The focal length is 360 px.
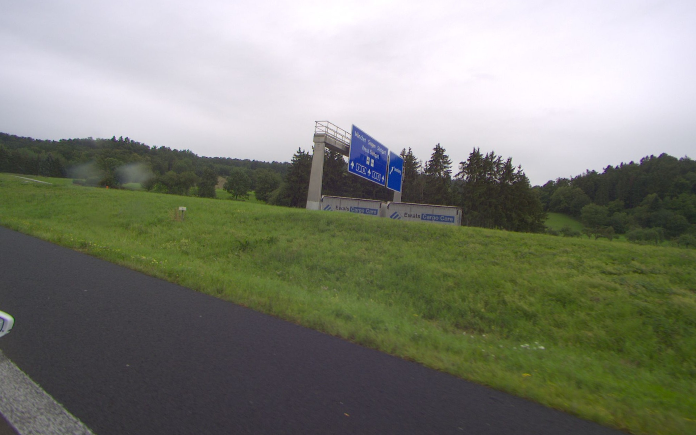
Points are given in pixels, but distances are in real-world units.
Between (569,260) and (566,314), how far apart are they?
4.09m

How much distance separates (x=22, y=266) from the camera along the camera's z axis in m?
6.56

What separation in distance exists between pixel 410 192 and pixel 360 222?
62.7m

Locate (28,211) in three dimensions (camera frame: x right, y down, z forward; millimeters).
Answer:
(-17117, -803, 19059)

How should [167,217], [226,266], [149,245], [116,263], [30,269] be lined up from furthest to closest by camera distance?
[167,217] → [149,245] → [226,266] → [116,263] → [30,269]

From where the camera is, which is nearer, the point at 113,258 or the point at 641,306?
the point at 641,306

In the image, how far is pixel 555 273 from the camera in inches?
365

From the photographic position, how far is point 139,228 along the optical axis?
558 inches

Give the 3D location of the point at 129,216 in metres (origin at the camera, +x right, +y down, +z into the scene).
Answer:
(-10.40, -0.50, 16.89)

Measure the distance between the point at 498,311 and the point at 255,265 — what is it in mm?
6466

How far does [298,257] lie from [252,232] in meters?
4.01

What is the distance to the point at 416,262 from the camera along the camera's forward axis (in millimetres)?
9803

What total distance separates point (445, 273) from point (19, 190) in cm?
3372

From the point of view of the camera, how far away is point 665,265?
1034cm

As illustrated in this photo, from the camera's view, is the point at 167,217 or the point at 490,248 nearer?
the point at 490,248

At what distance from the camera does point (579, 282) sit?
7.91m

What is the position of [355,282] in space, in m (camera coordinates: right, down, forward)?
(0.15, 1.32, 8.89)

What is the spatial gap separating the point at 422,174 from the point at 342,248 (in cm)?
6956

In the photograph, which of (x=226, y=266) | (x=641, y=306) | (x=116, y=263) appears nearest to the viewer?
(x=641, y=306)

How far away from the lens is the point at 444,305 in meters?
7.89

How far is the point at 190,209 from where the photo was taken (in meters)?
18.8

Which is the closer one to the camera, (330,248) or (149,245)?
(330,248)

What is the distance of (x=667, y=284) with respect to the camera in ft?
27.6
